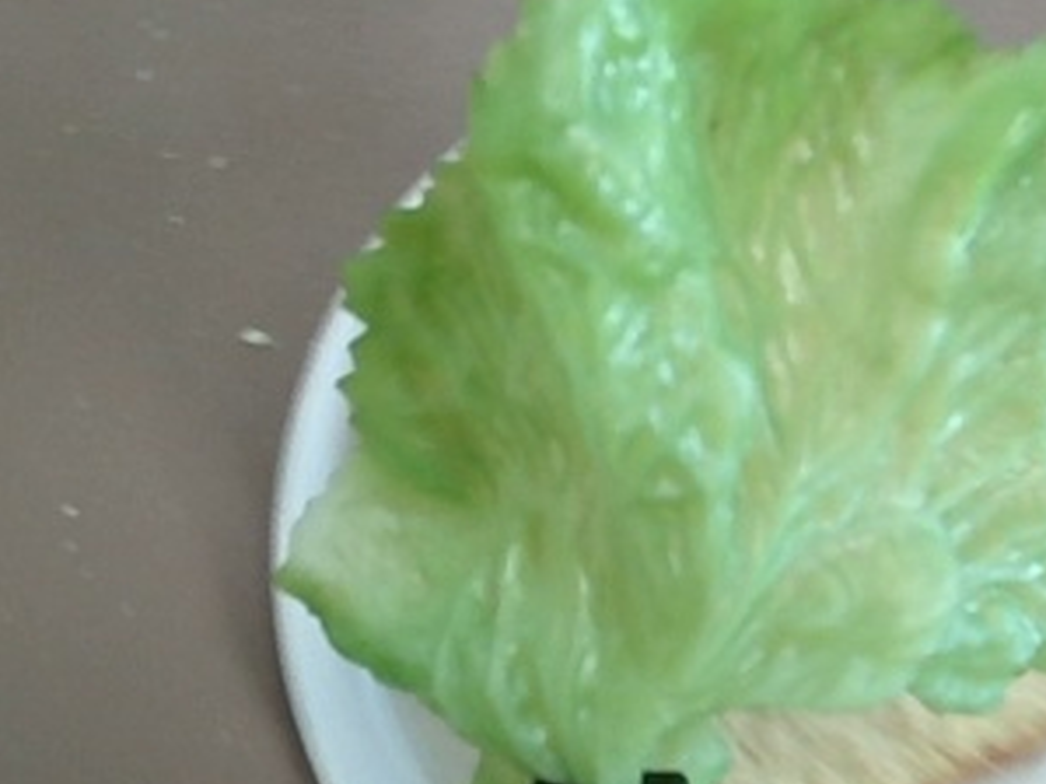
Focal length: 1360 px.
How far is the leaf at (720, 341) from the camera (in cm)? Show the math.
Physical size ≈ 8.7 cm
Edge pixels: (489, 54), (1002, 693)
Apparent size = sqrt((1002 - 489)^2 + (693 - 54)^2) = 819 px
Distance from the camera = focal length * physical size / apparent size = 1360 * 8.7 / 819 = 14.4 cm
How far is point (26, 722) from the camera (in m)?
0.24
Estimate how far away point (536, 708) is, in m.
0.14
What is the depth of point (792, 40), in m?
0.14
